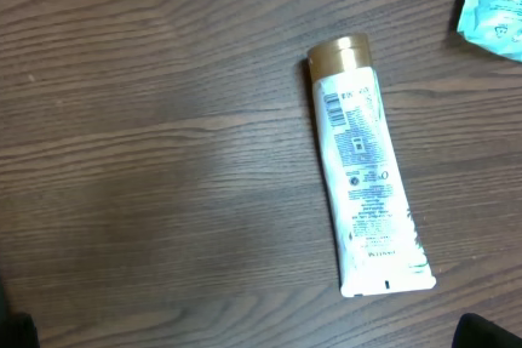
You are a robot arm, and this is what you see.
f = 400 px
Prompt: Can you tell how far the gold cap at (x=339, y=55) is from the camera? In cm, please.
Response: approx. 29.3 cm

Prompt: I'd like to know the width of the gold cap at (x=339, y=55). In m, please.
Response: approx. 0.024 m

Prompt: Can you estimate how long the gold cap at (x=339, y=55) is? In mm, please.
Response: approx. 46 mm

